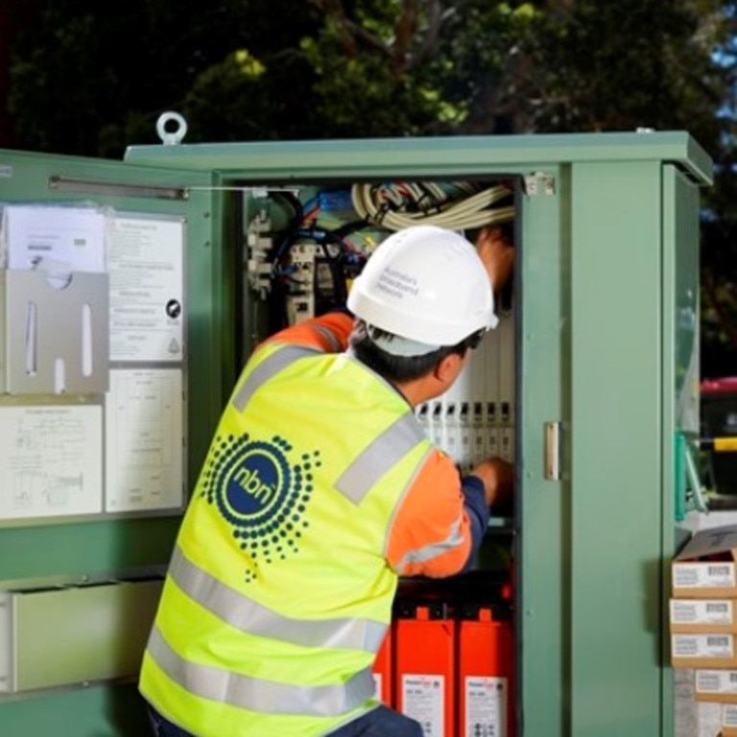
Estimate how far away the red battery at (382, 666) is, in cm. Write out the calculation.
Edge pixels: (390, 627), (389, 706)
Physical size: about 21.6 cm
Apparent size = sqrt((390 - 389)^2 + (706 - 627)^2) = 79 px
Focal length: about 1570 px
Distance = focal length * physical size / apparent size = 1570 * 21.6 / 79 = 429.3 cm
